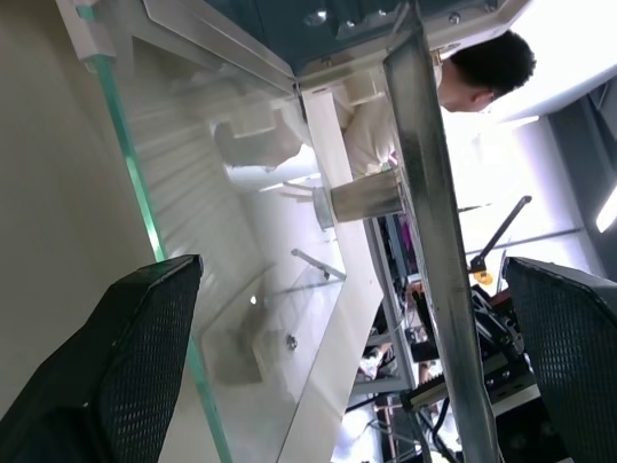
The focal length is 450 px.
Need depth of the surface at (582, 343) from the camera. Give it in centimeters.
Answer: 7.0 centimeters
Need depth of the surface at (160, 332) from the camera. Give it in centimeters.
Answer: 7.7 centimeters
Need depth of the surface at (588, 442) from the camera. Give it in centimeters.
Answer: 6.9 centimeters
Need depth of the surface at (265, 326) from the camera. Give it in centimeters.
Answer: 23.0 centimeters
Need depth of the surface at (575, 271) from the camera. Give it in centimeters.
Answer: 8.1 centimeters
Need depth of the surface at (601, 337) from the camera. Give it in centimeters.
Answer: 6.6 centimeters
